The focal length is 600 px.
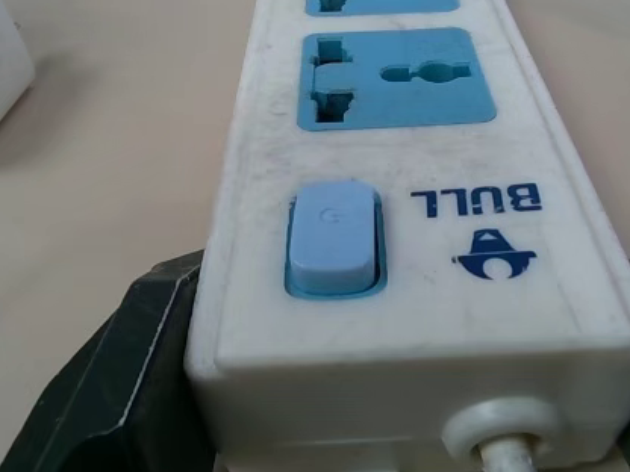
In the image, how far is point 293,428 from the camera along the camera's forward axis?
7.5 centimetres

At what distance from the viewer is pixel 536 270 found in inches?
2.79

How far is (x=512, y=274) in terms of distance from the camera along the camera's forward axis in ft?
0.233

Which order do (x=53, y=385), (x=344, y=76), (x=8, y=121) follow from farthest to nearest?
(x=8, y=121) → (x=344, y=76) → (x=53, y=385)

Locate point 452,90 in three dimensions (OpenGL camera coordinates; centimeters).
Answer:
(2.3, 2.5, -9.9)

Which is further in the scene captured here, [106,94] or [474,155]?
[106,94]

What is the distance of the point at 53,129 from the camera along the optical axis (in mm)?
159

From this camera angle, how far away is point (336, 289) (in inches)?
2.80

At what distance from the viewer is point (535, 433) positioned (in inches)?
2.84

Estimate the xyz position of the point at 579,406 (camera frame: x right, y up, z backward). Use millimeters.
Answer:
(32, -21, -71)

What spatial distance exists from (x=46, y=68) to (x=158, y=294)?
13.2 centimetres

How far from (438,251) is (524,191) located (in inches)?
0.65

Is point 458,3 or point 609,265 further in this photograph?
point 458,3

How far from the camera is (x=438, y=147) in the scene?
89mm

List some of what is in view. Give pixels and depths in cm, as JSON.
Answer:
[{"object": "power strip", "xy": [402, 152], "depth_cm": 8.9}]

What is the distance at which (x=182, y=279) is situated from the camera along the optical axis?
0.079 meters

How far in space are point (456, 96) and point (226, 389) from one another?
6.0 centimetres

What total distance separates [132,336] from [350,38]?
0.238 ft
